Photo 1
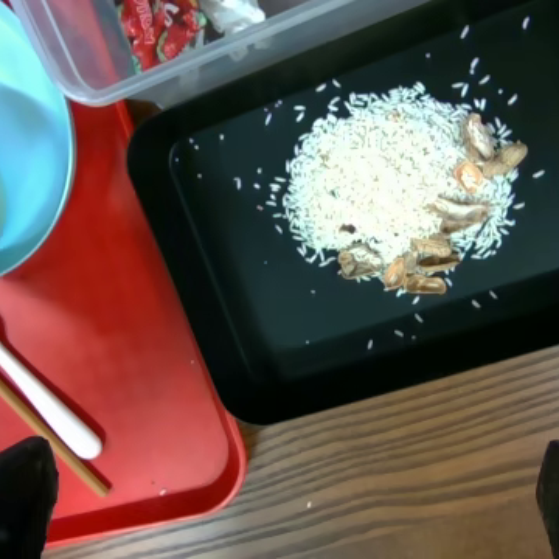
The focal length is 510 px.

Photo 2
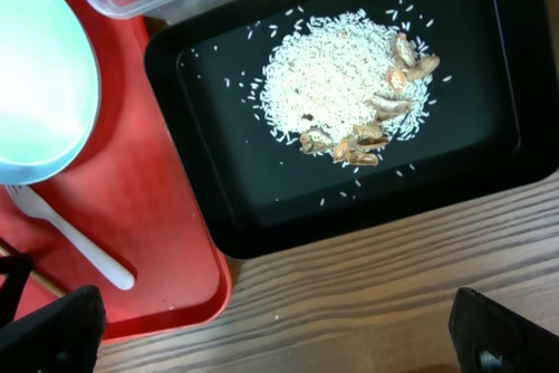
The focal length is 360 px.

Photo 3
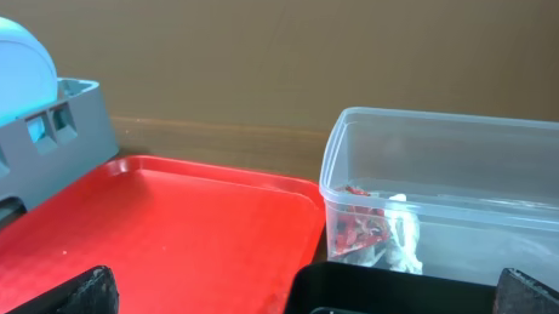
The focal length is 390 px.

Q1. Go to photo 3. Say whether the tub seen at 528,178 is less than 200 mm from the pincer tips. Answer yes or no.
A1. No.

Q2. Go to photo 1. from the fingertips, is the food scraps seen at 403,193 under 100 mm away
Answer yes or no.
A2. No.

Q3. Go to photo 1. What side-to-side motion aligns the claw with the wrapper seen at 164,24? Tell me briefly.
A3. Looks like 69 mm to the left.

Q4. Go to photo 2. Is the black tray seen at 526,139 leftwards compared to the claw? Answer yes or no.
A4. No.

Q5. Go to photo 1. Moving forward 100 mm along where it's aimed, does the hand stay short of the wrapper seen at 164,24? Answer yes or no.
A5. Yes.

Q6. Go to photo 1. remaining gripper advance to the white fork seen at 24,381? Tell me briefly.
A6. About 212 mm, forward only.

